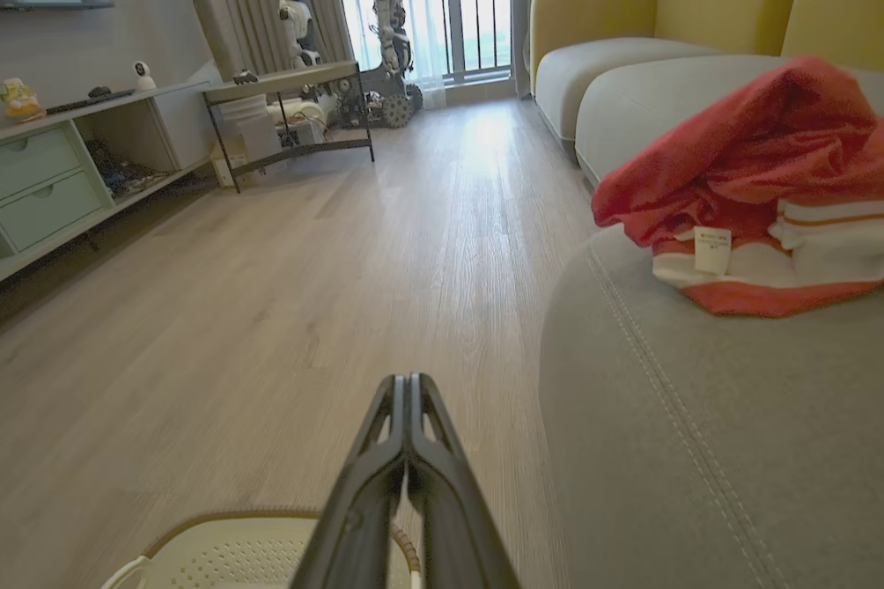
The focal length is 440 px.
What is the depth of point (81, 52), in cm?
203.1
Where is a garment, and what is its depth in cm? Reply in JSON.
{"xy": [789, 148], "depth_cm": 23.9}
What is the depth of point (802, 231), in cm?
24.8
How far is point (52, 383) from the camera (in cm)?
104.5
